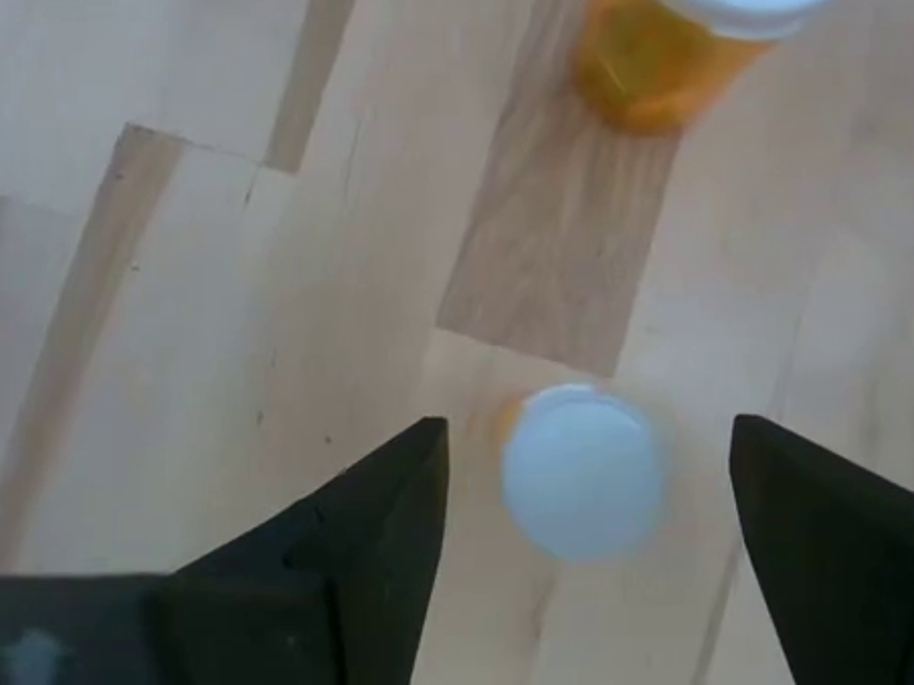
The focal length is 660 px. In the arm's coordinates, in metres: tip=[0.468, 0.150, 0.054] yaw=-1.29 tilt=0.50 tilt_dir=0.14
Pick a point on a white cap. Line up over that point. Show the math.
White cap: at (579, 469)
Going straight down, the gripper lands at: (575, 436)
Gap right in the picture: about -0.001 m
Gap up in the picture: about -0.004 m
Picture right, in the arm's axes = (cos(yaw), sin(yaw)) = (cos(-1.29), sin(-1.29)) = (0.277, -0.961)
Picture up, in the arm's axes = (-sin(yaw), cos(yaw)) = (0.961, 0.277)
Move = gap right * picture right + gap up * picture up = -0.001 * (0.277, -0.961) + (-0.004) * (0.961, 0.277) = (-0.004, 0.000) m
New position = tip + move = (0.468, 0.150) + (-0.004, 0.000) = (0.464, 0.150) m
Length of the move = sqrt((-0.004)^2 + 0.000^2) = 0.004 m
Lined up before moving (within 0.02 m)? 0.004 < 0.02, so yes
